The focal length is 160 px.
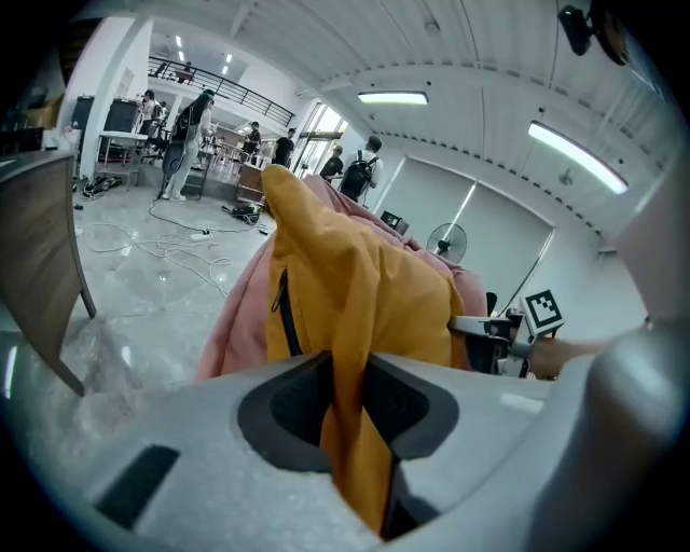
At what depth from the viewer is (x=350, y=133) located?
3.838 meters

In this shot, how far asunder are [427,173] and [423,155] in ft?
1.321

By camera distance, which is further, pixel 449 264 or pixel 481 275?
pixel 481 275

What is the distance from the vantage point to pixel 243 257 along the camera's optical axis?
4.778 feet

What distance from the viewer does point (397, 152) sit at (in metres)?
3.289

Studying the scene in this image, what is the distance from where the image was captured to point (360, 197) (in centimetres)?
201.4

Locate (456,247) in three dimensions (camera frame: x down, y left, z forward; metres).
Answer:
(-0.405, -1.877, 2.402)

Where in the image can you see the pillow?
(356, 291)

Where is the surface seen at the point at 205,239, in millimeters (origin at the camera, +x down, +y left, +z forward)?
(-315, 1385, 1314)

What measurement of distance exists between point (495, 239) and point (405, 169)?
2481 millimetres

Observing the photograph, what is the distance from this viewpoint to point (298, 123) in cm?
534.1

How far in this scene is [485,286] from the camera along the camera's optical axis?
8.264ft

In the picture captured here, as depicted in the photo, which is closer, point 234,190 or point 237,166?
point 234,190

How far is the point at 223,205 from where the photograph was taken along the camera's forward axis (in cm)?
227.8

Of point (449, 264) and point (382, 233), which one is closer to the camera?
point (382, 233)

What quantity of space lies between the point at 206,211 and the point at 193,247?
3.515 ft

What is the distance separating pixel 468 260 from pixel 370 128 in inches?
155.24

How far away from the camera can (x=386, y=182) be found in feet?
11.683
